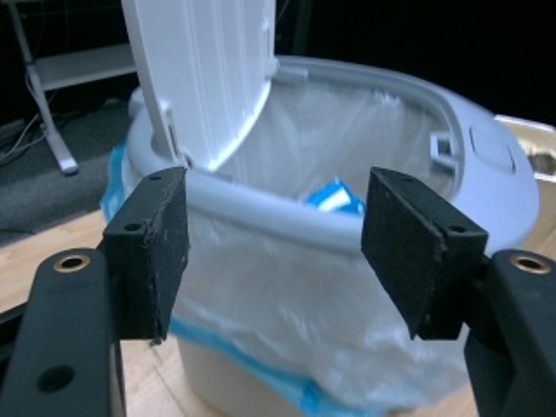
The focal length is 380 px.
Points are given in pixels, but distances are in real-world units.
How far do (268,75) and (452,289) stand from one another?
240 mm

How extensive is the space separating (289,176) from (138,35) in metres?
0.210

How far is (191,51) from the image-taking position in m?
0.184

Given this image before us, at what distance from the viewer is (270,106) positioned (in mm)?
310

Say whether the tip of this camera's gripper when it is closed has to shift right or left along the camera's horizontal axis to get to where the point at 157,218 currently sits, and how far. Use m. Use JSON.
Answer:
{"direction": "left", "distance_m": 0.028}

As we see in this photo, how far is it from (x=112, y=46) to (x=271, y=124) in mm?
2028

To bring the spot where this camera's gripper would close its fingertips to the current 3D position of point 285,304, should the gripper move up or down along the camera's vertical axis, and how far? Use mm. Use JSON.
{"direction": "down", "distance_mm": 41}

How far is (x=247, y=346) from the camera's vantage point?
183 mm

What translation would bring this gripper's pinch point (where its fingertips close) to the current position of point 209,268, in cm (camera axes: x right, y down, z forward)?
(-3.3, 2.6, 6.0)

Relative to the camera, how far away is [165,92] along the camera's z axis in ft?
0.558

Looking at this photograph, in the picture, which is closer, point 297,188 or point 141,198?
point 141,198

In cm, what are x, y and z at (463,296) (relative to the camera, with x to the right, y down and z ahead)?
(3.8, 1.8, 8.1)

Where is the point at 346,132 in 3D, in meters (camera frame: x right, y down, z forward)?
(0.055, -0.061, 0.310)

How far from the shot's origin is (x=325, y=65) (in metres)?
0.290

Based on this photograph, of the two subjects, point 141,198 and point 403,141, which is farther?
point 403,141

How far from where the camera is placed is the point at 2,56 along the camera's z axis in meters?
1.636

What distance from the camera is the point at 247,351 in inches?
7.31

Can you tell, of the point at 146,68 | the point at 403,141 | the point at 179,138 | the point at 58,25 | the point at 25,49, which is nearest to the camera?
the point at 146,68

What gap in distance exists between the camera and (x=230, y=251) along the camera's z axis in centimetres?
16.5

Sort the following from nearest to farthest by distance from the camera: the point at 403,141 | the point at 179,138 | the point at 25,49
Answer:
the point at 179,138 → the point at 403,141 → the point at 25,49

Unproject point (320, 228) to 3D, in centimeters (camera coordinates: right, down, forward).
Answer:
(1.7, 0.8, 15.2)

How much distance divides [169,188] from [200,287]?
96mm

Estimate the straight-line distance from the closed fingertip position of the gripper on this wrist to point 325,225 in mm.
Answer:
44

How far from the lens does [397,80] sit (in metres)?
0.277

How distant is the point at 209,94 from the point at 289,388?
0.533ft

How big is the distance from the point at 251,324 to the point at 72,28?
2170mm

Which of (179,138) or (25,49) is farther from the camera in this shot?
(25,49)
